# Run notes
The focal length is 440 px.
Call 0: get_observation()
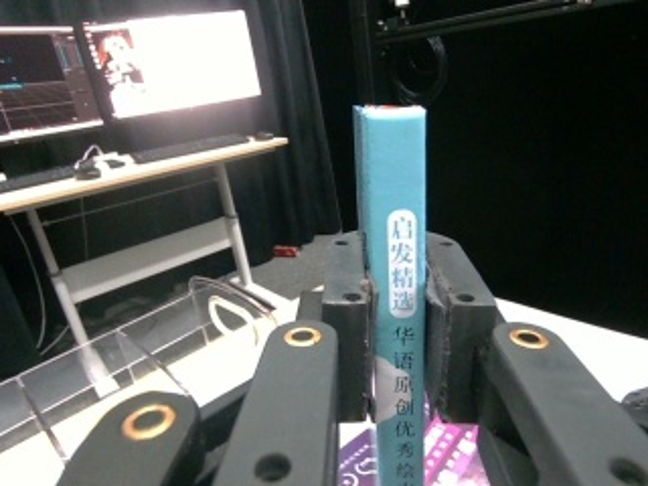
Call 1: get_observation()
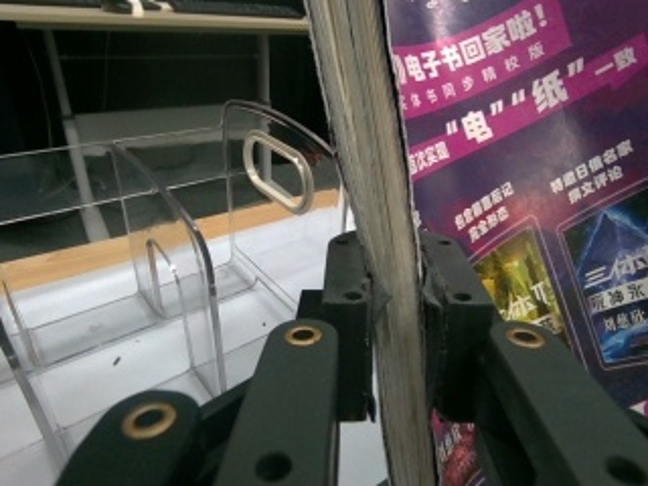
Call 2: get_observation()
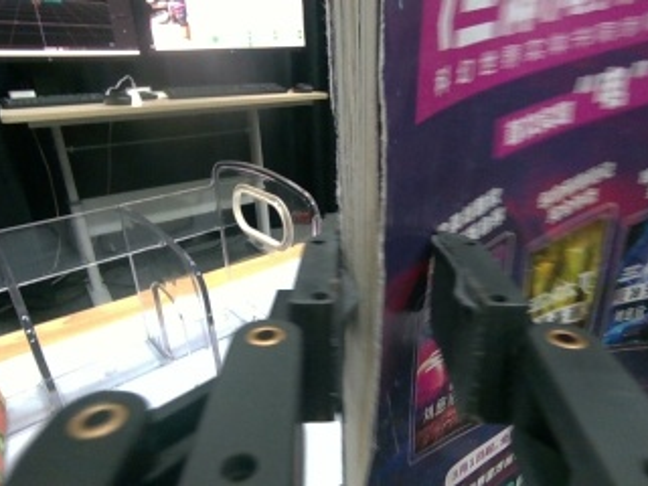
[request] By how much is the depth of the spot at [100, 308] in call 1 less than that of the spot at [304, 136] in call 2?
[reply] 7.0 feet
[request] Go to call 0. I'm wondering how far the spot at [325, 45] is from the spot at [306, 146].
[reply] ~3.9 feet
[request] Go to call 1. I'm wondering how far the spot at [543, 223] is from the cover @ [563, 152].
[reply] ~0.1 feet
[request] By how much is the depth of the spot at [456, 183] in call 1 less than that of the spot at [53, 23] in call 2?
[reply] 4.3 feet
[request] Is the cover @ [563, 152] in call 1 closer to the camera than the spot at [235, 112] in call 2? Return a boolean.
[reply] True
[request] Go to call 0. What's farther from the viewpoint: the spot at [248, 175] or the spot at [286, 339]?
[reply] The spot at [248, 175]
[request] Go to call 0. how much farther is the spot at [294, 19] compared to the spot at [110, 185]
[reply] ~3.4 feet
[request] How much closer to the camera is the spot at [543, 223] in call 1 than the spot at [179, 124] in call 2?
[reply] 5.7 feet
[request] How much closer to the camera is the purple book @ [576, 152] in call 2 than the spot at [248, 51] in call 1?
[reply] 5.8 feet
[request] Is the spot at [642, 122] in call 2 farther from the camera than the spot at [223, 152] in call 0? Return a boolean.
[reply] False
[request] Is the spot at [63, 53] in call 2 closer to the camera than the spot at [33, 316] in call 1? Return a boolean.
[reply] False
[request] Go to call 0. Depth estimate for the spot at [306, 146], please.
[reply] ~8.7 feet
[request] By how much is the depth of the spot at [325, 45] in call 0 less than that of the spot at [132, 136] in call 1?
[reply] 0.8 feet
